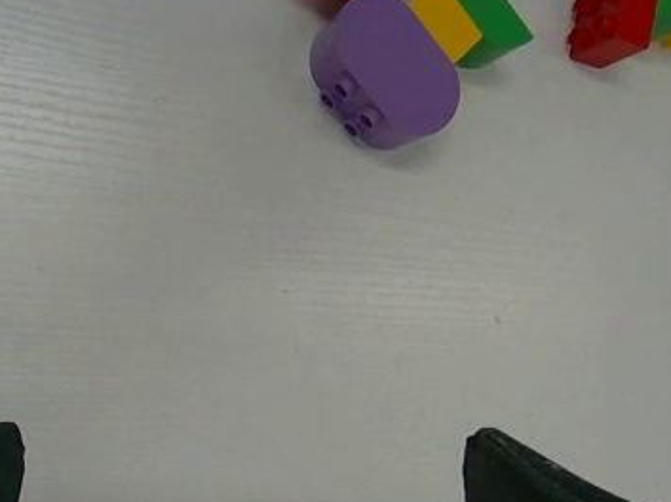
From the camera's view, does putting your hand on the right side of the green brick at (502, 27) and pushing move the green brick at (502, 27) toward the purple brick at (379, 69)?
Answer: yes
Should a hand pushing the purple brick at (379, 69) toward the gripper rest on its right side, camera's view?
Answer: yes
Which way should a virtual pan shift the view, left or right, so that the green brick at (502, 27) drifts toward the edge?
Answer: left
Seen from the wrist camera, if a straight sideways move brings the gripper against the yellow brick at (434, 4), which side of the yellow brick at (434, 4), right or left, stays untouched?
Answer: right
If the camera were rotated 180 degrees about its viewing axis, would the yellow brick at (434, 4) appear to the left of the gripper?
Answer: yes
